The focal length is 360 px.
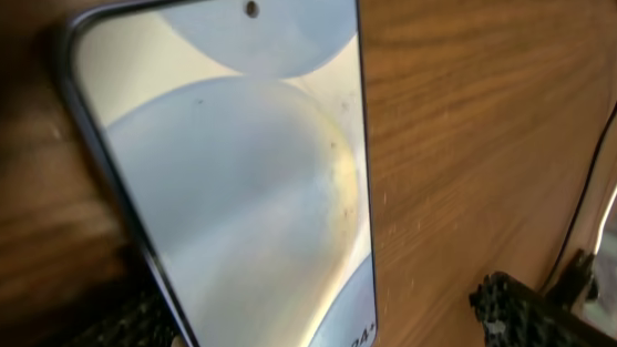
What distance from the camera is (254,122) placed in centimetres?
8.6

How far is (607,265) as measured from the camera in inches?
35.39

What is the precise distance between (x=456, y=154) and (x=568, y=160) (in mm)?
217

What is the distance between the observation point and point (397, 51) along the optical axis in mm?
127

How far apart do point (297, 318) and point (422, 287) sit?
108mm

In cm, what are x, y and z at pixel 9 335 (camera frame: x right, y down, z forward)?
(-6.3, 3.4, 7.7)

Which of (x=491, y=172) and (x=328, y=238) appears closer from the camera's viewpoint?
(x=328, y=238)

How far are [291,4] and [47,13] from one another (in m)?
0.049

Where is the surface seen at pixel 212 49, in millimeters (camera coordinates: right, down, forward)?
(-20, -26, 74)

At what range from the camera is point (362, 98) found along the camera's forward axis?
12.2cm

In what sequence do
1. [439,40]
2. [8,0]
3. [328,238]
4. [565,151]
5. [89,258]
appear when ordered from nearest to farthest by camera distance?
[8,0]
[89,258]
[328,238]
[439,40]
[565,151]

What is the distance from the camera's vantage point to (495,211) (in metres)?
0.241

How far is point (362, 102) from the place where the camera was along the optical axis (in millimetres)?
122

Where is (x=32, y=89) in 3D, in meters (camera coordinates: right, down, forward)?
(-0.051, -0.016, 0.066)

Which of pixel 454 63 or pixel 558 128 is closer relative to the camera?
pixel 454 63

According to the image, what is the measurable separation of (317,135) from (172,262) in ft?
0.162

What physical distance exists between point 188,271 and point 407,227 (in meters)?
0.113

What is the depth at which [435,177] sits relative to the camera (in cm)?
17.3

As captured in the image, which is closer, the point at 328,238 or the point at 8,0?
the point at 8,0

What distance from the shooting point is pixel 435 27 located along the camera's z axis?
0.137 metres

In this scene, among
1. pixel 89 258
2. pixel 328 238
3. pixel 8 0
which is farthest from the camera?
pixel 328 238

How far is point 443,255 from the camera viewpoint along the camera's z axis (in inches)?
8.16

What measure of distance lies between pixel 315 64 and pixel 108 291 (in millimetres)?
76
